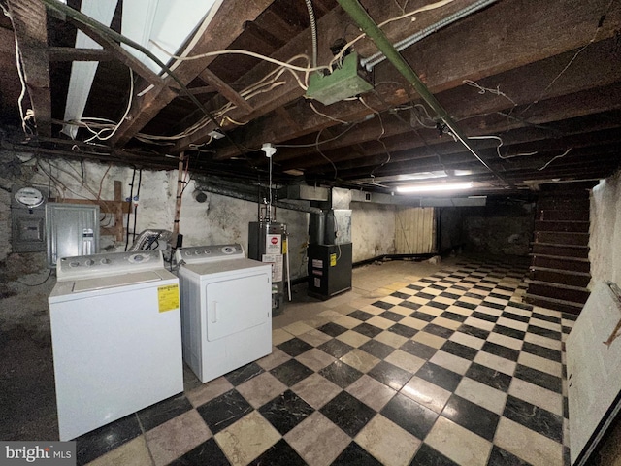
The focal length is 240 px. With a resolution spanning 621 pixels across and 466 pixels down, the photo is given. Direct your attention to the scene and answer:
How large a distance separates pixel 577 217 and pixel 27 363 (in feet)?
23.5

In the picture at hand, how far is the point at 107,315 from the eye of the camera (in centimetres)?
159

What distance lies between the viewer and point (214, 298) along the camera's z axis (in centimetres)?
202

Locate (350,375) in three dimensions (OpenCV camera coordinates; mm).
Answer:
(361, 1276, 2139)

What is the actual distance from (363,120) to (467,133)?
2.84 feet

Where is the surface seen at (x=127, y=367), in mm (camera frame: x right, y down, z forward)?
(-1292, 949, 1684)

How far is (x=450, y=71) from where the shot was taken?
1.14 m

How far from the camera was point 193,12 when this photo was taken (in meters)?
0.90

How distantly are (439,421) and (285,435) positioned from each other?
1068mm

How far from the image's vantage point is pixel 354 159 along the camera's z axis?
328 centimetres

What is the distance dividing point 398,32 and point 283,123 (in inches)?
49.9

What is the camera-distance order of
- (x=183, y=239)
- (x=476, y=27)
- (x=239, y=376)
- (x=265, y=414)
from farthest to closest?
(x=183, y=239) → (x=239, y=376) → (x=265, y=414) → (x=476, y=27)

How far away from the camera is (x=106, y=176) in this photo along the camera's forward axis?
279cm

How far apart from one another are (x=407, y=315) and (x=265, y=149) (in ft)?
9.52

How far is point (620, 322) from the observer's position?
62.8 inches

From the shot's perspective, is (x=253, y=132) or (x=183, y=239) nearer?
(x=253, y=132)

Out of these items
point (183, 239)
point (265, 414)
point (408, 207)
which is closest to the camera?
point (265, 414)

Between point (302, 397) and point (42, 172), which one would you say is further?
point (42, 172)

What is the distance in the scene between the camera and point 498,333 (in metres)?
2.91

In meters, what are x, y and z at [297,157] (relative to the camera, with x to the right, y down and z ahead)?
(-0.17, -0.99, 3.15)

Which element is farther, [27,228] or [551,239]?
[551,239]

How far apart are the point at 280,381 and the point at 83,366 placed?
4.52 ft

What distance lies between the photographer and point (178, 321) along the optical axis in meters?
1.86
